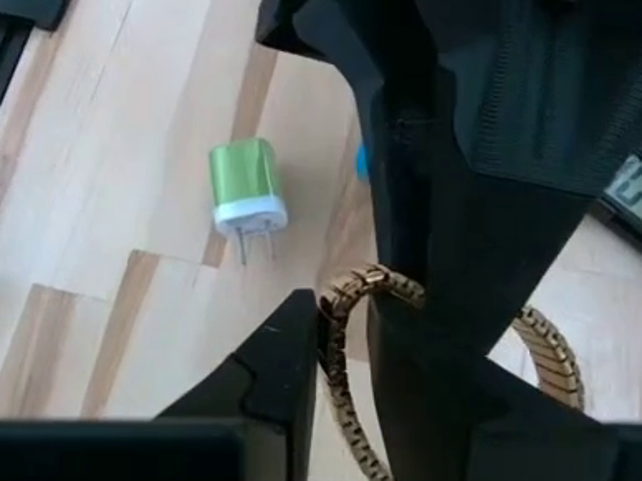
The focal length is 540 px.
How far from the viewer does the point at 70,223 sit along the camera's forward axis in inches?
9.95

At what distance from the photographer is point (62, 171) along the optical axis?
260 millimetres

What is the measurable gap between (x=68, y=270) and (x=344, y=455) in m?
0.149

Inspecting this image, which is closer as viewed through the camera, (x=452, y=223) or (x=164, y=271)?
(x=452, y=223)

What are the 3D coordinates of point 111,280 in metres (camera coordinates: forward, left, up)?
(0.244, 0.097, -0.018)

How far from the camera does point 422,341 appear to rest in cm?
8.2

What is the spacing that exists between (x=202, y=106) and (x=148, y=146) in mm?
34

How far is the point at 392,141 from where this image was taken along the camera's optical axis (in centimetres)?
11.5

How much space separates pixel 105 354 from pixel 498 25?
213 millimetres

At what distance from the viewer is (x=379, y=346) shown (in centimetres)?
9.5

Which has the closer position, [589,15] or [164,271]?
[589,15]

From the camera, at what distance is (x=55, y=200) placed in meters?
0.256

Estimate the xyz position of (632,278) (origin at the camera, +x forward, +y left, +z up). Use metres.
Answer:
(0.227, -0.128, -0.015)

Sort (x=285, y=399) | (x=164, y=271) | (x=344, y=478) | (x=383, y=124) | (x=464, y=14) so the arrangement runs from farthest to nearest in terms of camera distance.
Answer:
1. (x=164, y=271)
2. (x=344, y=478)
3. (x=383, y=124)
4. (x=464, y=14)
5. (x=285, y=399)

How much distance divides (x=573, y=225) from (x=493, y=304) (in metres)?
0.020

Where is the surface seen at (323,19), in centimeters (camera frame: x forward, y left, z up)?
(12.6, 0.0, 5.3)

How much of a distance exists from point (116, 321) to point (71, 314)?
2.2cm

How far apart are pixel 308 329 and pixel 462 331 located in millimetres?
32

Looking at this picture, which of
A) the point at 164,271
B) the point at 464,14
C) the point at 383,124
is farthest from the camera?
the point at 164,271

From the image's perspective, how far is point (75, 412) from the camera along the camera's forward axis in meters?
0.229

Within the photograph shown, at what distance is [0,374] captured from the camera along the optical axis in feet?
0.774

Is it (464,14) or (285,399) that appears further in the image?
(464,14)

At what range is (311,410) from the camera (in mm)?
87
